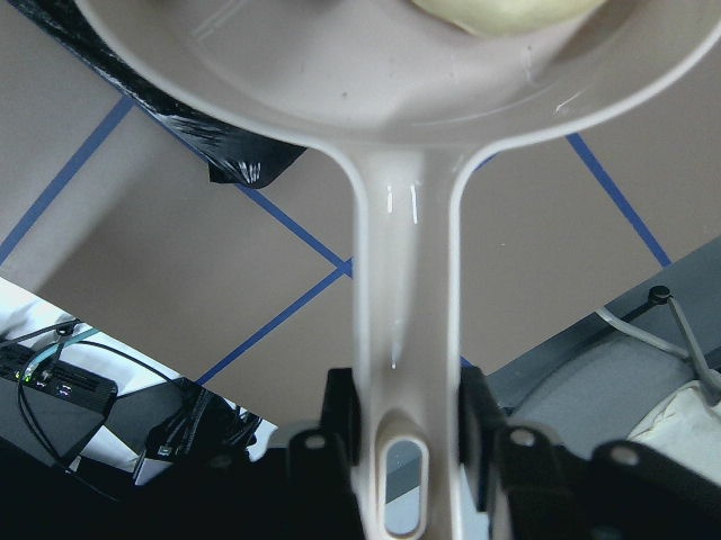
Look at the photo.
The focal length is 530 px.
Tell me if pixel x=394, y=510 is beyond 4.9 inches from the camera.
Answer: Yep.
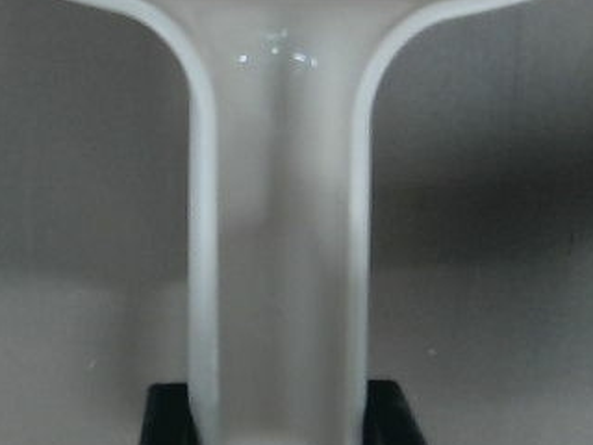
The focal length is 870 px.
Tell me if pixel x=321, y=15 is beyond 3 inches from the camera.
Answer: Yep.
